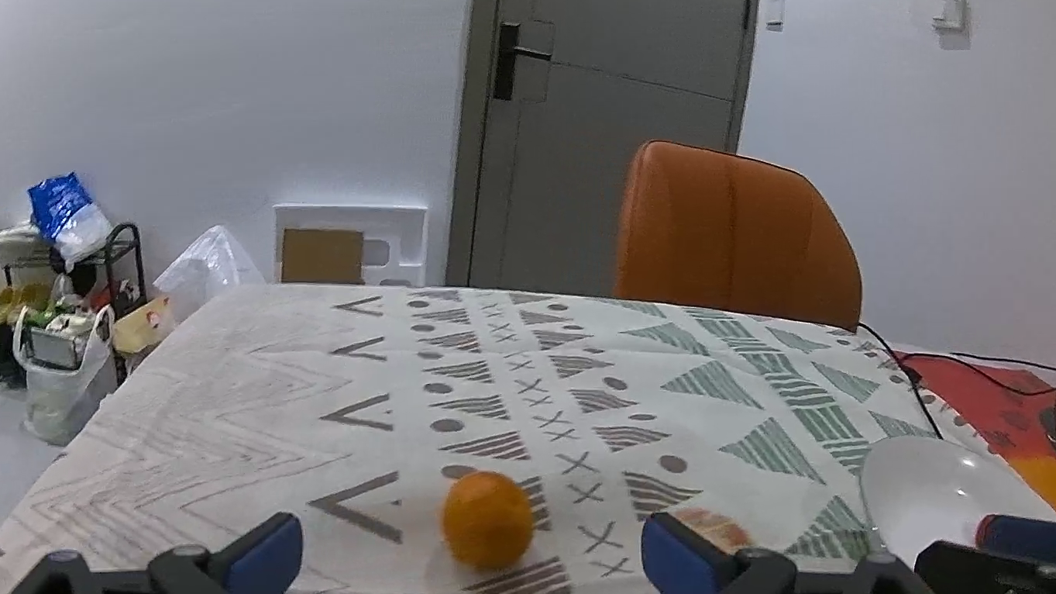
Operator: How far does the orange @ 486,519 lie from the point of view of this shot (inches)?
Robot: 9.1 in.
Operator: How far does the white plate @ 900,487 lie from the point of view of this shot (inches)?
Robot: 11.1 in.
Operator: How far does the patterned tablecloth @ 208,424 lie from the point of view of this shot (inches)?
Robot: 12.1 in.
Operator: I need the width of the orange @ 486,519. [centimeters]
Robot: 3.9 cm or so.
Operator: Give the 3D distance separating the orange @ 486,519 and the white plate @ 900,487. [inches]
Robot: It's about 10.4 in.
